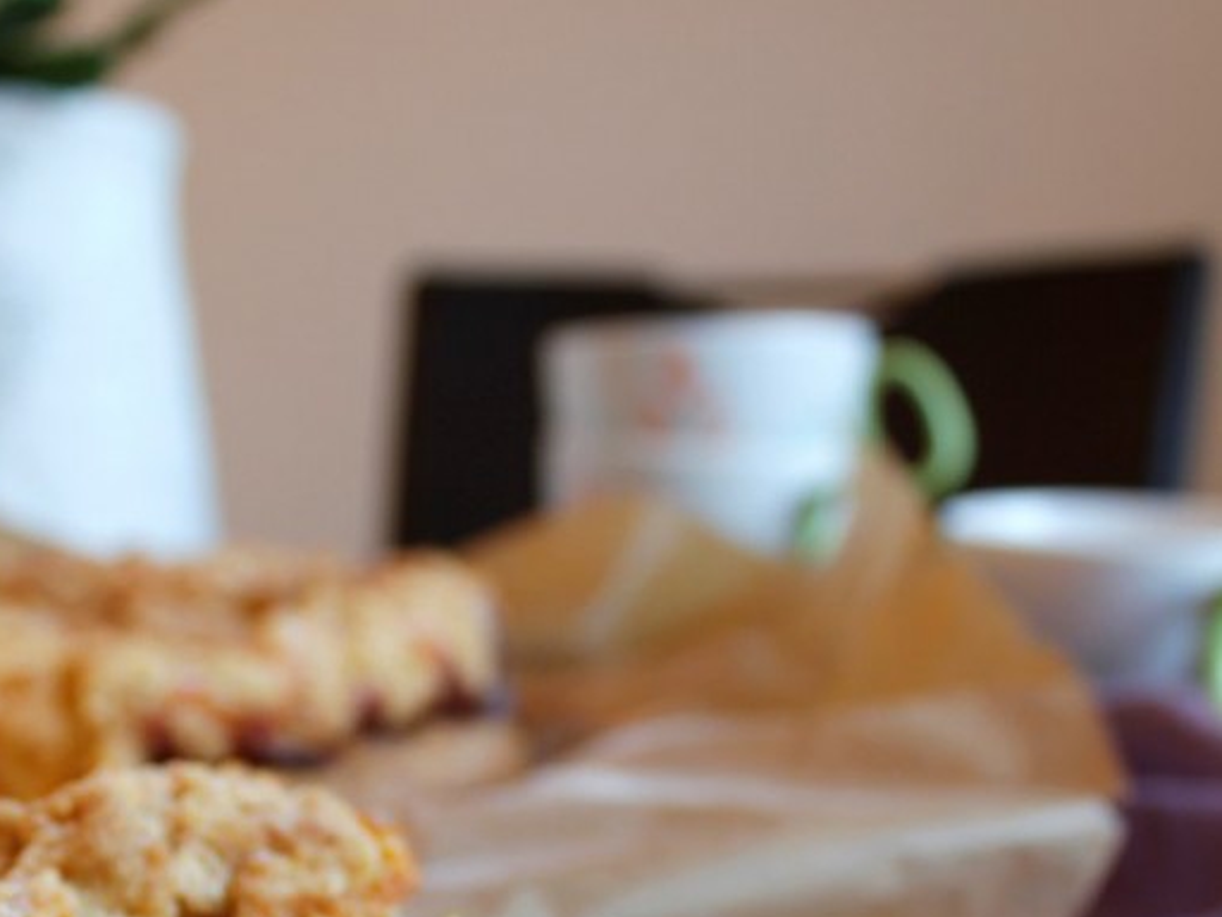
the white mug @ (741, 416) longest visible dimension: 119 millimetres
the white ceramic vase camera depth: 952 millimetres
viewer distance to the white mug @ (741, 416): 958 millimetres
